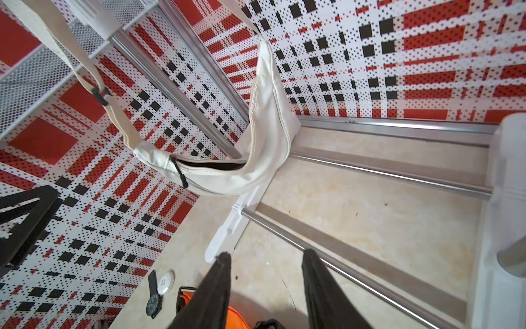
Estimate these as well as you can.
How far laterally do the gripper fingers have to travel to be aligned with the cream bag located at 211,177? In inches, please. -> 3.3 inches to the left to line up with the cream bag located at 211,177.
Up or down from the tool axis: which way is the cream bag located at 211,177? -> In the end effector's frame, the vertical direction toward the cream bag located at 211,177 is down.
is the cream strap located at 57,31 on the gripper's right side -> no
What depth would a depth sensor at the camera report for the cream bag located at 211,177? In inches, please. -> 10.9 inches, roughly.
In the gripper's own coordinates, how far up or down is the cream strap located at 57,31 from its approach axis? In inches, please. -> The up/down offset of the cream strap located at 57,31 from the tool axis, in the tool frame, is 4.4 inches up.
